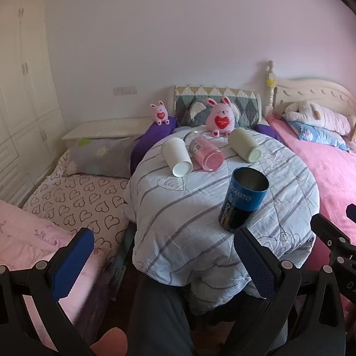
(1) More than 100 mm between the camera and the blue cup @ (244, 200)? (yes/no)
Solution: yes
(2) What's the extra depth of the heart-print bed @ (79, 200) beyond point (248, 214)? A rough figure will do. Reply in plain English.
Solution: It's 710 mm deeper.
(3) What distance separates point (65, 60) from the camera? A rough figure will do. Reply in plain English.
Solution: 1216 mm or so.
